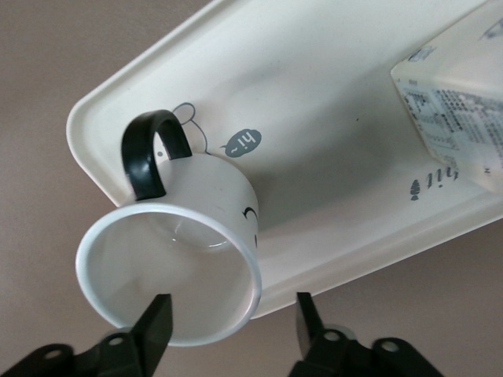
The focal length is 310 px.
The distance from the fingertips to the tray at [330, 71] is 152 mm.
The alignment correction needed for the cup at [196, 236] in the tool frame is 35 mm to the left and 20 mm up.
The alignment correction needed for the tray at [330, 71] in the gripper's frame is 58 mm to the right and 135 mm up.
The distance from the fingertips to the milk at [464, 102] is 149 mm.
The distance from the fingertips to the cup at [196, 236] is 89 mm.
